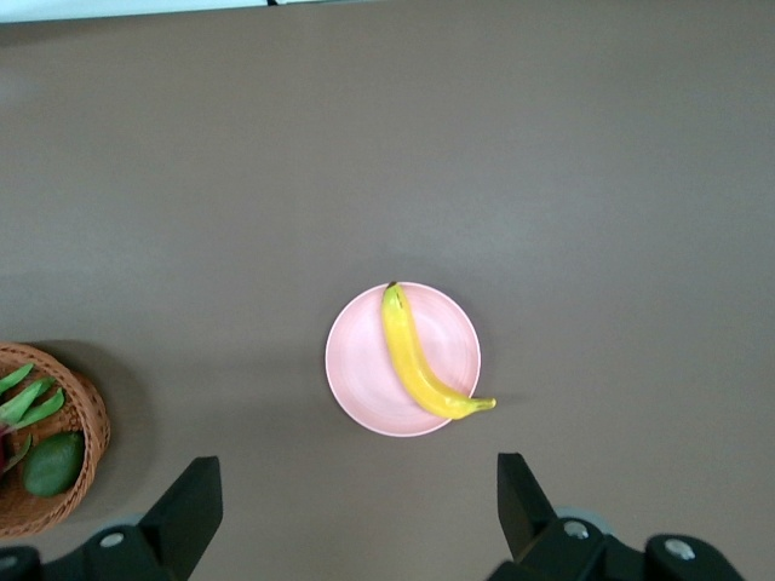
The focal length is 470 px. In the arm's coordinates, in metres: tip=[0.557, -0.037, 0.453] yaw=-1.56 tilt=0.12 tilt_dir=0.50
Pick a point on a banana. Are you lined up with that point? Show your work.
Banana: pixel (437, 398)
Spot straight below the gripper: (398, 337)
Gap right in the image: about 0.047 m
Gap up in the image: about -0.076 m
Image right, in the arm's axes = (cos(yaw), sin(yaw)) = (cos(-1.56), sin(-1.56)) = (0.011, -1.000)
Image up, in the arm's axes = (-sin(yaw), cos(yaw)) = (1.000, 0.011)
Move = gap right * image right + gap up * image up = 0.047 * (0.011, -1.000) + (-0.076) * (1.000, 0.011) = (-0.075, -0.048) m
New position = tip + move = (0.557, -0.037) + (-0.075, -0.048) = (0.482, -0.085) m
Length of the move = sqrt((-0.075)^2 + (-0.048)^2) = 0.089 m
Lined up (within 0.02 m)? 0.089 >= 0.02, so no
